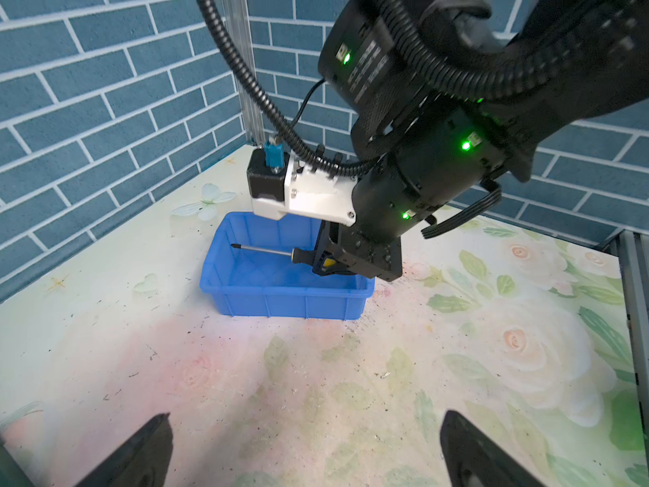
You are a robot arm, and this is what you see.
[INFO] camera-to-surface at column 266, row 334 distance: 12.8 inches
[INFO] line length the surface at column 108, row 382 to the surface at column 291, row 241: 10.6 inches
[INFO] the surface at column 99, row 135 camera distance: 16.8 inches
[INFO] the surface at column 157, row 234 camera range: 17.3 inches
[INFO] more remote of the surface at column 108, row 382 and the surface at column 291, row 241: the surface at column 291, row 241
[INFO] the surface at column 116, row 385 camera range: 11.0 inches
